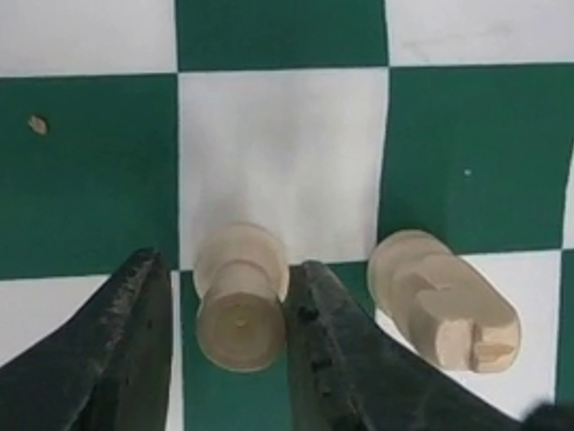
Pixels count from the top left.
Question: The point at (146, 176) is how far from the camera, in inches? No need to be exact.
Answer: 6 inches

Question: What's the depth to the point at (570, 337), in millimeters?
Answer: 186 millimeters

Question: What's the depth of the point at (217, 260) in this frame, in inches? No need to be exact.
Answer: 6 inches

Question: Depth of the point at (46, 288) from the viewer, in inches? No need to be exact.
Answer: 6 inches

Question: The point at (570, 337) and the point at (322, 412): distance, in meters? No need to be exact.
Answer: 0.10 meters

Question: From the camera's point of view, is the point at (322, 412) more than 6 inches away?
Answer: no

